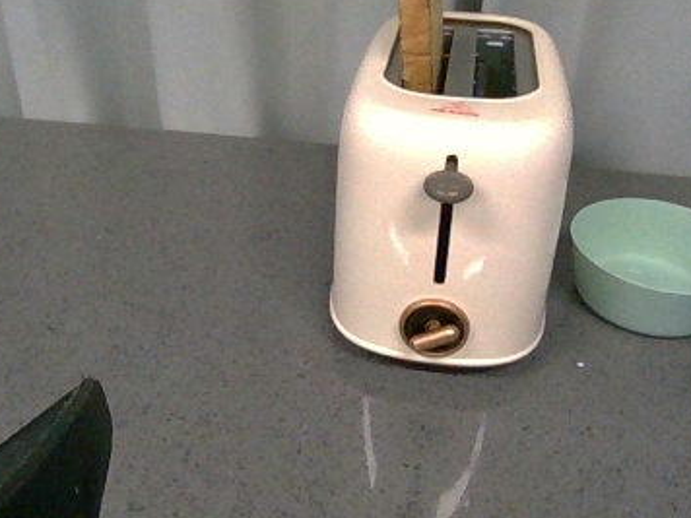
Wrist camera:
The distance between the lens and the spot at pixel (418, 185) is 15 in.
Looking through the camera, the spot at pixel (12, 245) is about 23 in away.
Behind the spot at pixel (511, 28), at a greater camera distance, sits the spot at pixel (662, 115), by 6 in.
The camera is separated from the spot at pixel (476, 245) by 16 in.
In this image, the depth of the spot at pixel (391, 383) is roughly 18 in.
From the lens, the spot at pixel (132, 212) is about 25 in away.
